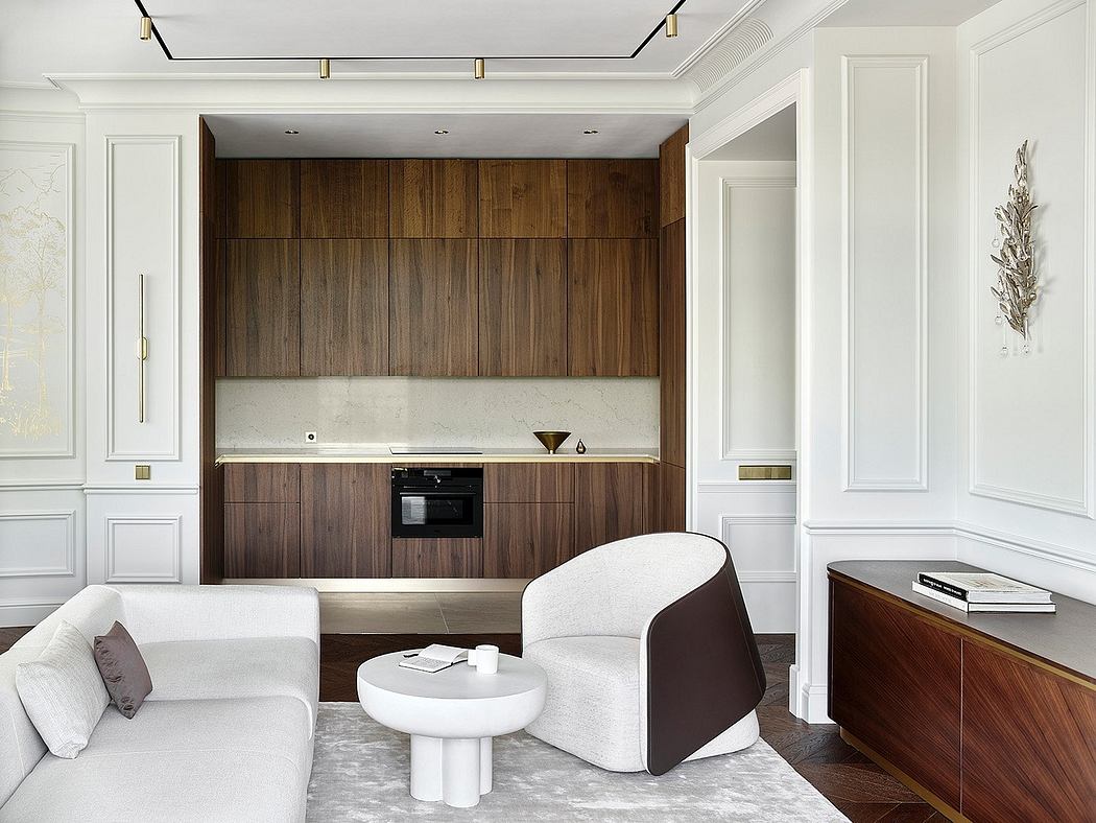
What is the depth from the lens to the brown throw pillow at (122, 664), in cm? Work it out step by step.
Opposite edges: (98, 635), (132, 718)
True size across the view ≈ 24.4 cm
Apparent size = √((132 - 98)² + (718 - 635)²) = 90 px
Focal length ≈ 980 px
Depth = focal length · true size / apparent size = 980 · 24.4 / 90 = 265.7 cm
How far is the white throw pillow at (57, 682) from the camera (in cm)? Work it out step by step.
Opposite edges: (92, 645), (25, 714)
True size across the view ≈ 22.8 cm
Apparent size = √((92 - 25)² + (714 - 645)²) = 96 px
Depth = focal length · true size / apparent size = 980 · 22.8 / 96 = 232.8 cm
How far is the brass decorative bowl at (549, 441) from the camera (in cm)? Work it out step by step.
Opposite edges: (532, 433), (570, 433)
True size across the view ≈ 24.8 cm
Apparent size = 570 - 532 = 38 px
Depth = focal length · true size / apparent size = 980 · 24.8 / 38 = 639.6 cm
